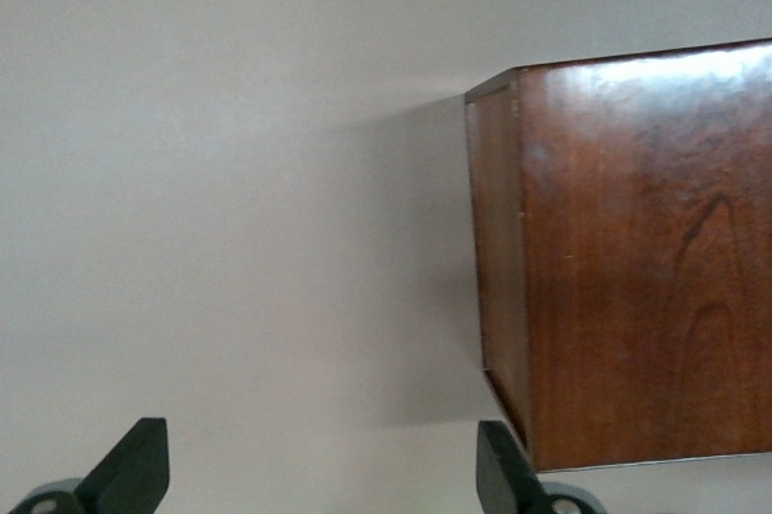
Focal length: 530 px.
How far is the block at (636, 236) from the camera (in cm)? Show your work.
Physical size ≈ 33.9 cm
Edges: (624, 56), (652, 460)
Size in the image = √((652 - 624)² + (460 - 56)²) = 405 px
Depth = focal length · physical size / size in the image = 530 · 33.9 / 405 = 44.4 cm
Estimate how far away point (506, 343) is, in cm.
52.1
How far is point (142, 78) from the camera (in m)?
0.610
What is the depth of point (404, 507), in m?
0.705
